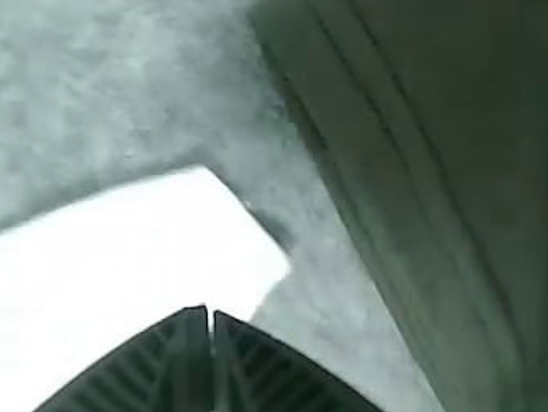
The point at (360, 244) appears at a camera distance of 0.170 m.
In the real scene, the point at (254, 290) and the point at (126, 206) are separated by 0.035 m, point to point.
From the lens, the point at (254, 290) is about 0.170 m away.
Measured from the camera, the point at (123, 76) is 0.169 m away.
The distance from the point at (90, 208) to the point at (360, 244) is 0.062 m.
